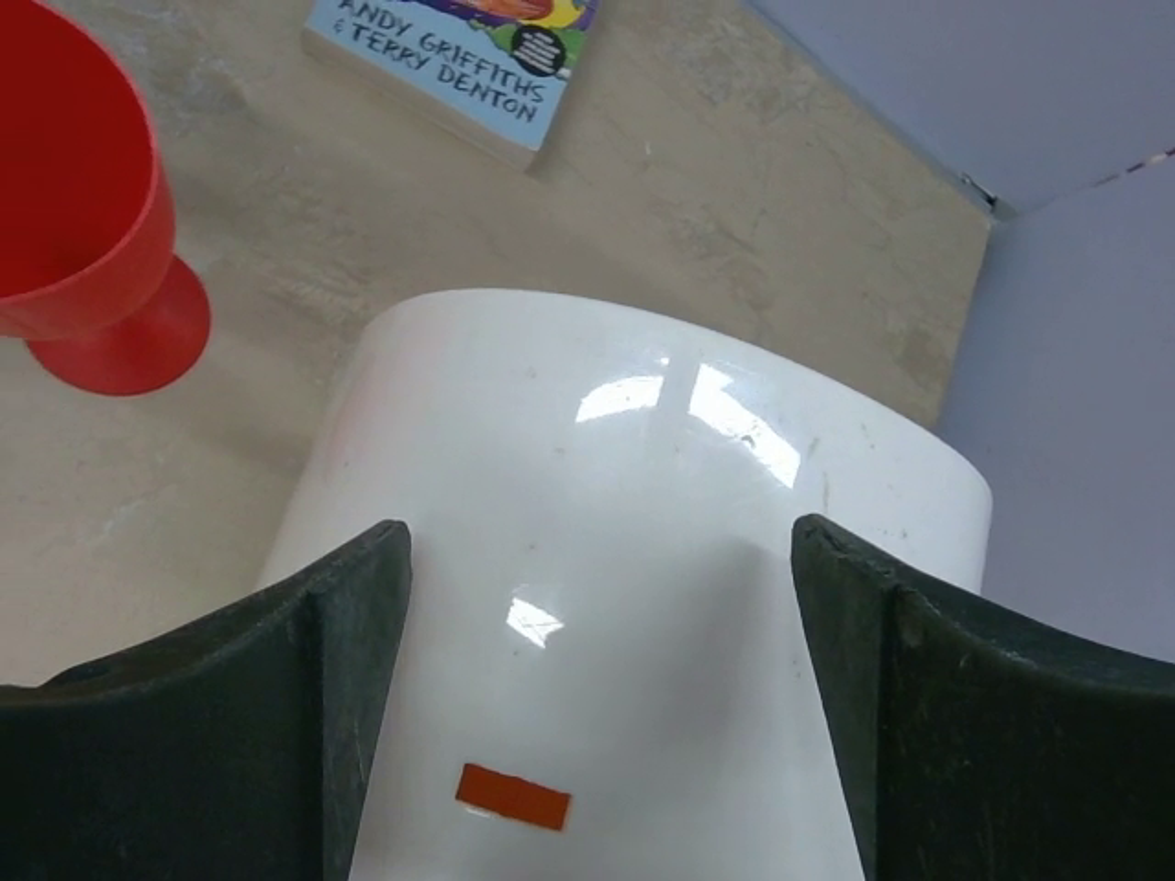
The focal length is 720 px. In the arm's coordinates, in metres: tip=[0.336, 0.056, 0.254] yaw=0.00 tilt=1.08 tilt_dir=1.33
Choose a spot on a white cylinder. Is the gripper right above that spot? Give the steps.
White cylinder: at (601, 468)
Spot straight below the gripper: (589, 526)
Error right in the picture ≈ 0.003 m
Error up in the picture ≈ 0.013 m
Picture right, in the arm's axes = (cos(yaw), sin(yaw)) = (cos(0.00), sin(0.00)) = (1.000, 0.000)
Picture up, in the arm's axes = (-sin(yaw), cos(yaw)) = (0.000, 1.000)
Move = error right · picture right + error up · picture up = 0.003 · (1.000, 0.000) + 0.013 · (0.000, 1.000) = (0.003, 0.013) m
New position = tip + move = (0.336, 0.056) + (0.003, 0.013) = (0.339, 0.069) m
Distance to move = √(0.003² + 0.013²) = 0.013 m
Lined up (within 0.02 m)? 0.013 < 0.02, so yes
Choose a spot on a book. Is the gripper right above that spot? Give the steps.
Book: at (483, 65)
Spot straight below the gripper: (589, 526)
Error right in the picture ≈ 0.029 m (as if seen from straight overhead; perspective puts the point's pixel left of the landing spot)
Error up in the picture ≈ 0.255 m
Picture right, in the arm's axes = (cos(yaw), sin(yaw)) = (cos(0.00), sin(0.00)) = (1.000, 0.000)
Picture up, in the arm's axes = (-sin(yaw), cos(yaw)) = (0.000, 1.000)
Move = error right · picture right + error up · picture up = 0.029 · (1.000, 0.000) + 0.255 · (0.000, 1.000) = (0.029, 0.255) m
New position = tip + move = (0.336, 0.056) + (0.029, 0.255) = (0.365, 0.311) m
Distance to move = √(0.029² + 0.255²) = 0.257 m
Lined up (within 0.02 m)? 0.257 ≥ 0.02, so no
